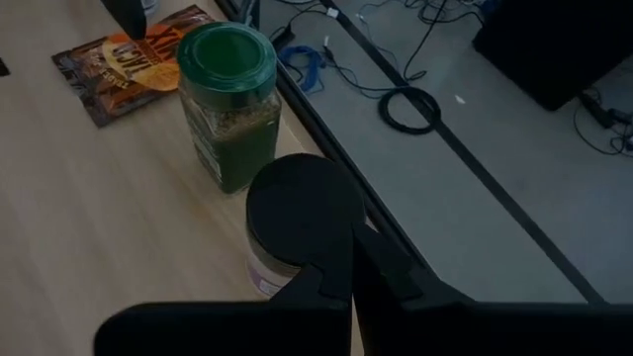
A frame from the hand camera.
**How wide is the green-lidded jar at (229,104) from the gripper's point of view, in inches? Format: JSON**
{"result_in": 2}

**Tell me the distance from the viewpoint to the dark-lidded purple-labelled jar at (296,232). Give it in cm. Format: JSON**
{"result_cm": 12}

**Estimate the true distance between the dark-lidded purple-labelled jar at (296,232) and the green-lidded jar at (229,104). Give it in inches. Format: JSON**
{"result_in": 3}

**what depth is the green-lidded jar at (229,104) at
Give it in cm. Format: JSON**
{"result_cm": 15}

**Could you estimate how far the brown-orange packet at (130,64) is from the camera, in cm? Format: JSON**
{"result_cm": 25}

